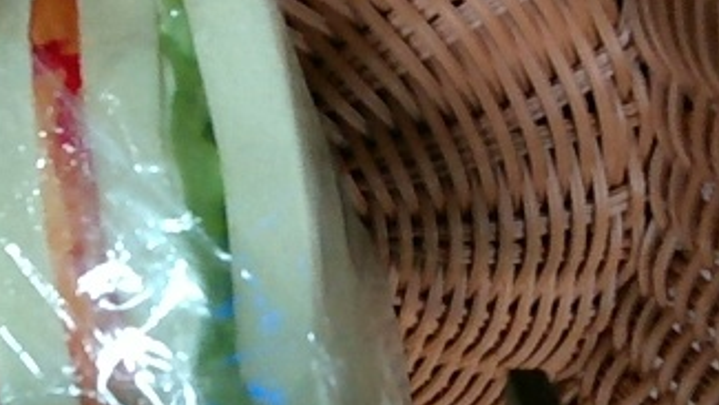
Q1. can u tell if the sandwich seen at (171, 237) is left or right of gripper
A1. Left.

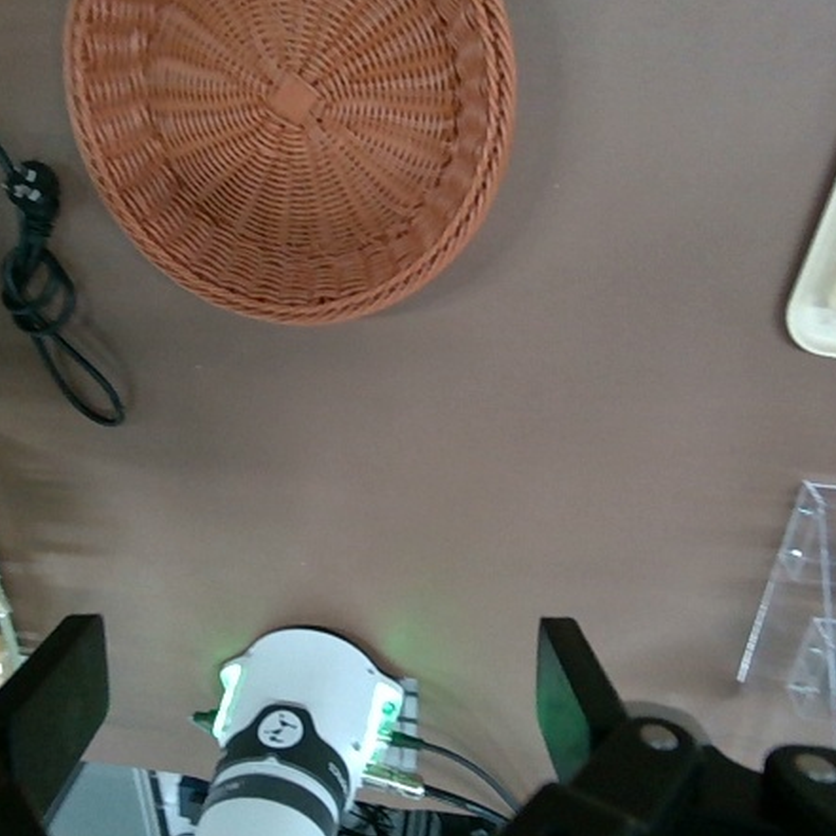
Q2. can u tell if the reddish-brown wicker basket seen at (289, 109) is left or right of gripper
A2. Left.

